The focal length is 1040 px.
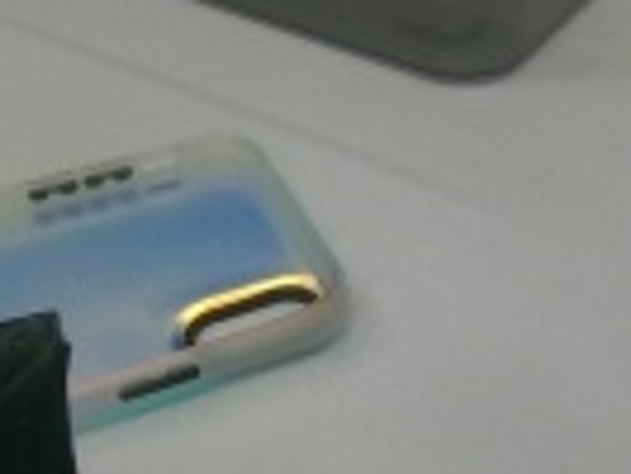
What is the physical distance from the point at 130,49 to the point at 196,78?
0.088 ft

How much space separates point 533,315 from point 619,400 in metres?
0.028

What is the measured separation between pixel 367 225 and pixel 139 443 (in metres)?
0.078

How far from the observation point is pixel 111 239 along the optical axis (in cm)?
24.4

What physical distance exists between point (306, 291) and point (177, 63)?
10.7 centimetres

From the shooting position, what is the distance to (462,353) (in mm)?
211

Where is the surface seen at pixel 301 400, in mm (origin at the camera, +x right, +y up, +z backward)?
(-2, -33, -204)

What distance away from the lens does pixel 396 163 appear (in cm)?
26.3

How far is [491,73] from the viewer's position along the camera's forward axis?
289 mm

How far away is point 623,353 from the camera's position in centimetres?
20.8

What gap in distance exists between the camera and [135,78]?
0.300 m

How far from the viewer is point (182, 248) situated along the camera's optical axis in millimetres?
241

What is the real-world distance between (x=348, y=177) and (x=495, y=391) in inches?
3.05

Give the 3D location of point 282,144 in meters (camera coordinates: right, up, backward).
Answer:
(-0.008, 0.024, -0.273)

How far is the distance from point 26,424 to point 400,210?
17.3 cm

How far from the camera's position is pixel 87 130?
281 millimetres

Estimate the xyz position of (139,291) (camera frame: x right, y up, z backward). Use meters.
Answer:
(-0.038, -0.012, -0.230)

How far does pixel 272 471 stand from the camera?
191 mm
